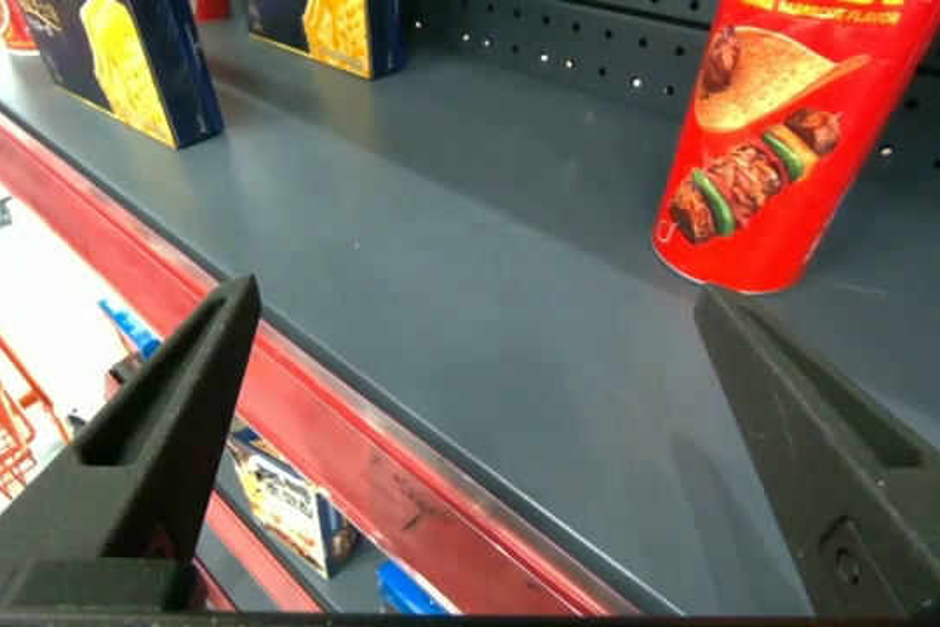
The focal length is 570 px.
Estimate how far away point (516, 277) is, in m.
0.273
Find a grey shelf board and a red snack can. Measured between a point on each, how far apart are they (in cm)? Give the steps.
Grey shelf board: at (427, 199), depth ≈ 33.1 cm
Red snack can: at (810, 60), depth ≈ 18.8 cm
Difference in the image plane ≈ 13.2 cm
Depth difference = 33.1 − 18.8 = 14.3 cm
Distance = √(difference in the image plane² + depth difference²) = √(13.2² + 14.3²) = 19.5 cm
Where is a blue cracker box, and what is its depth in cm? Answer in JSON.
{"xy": [120, 51], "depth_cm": 35.4}
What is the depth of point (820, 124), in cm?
19.8
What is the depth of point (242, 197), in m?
0.335
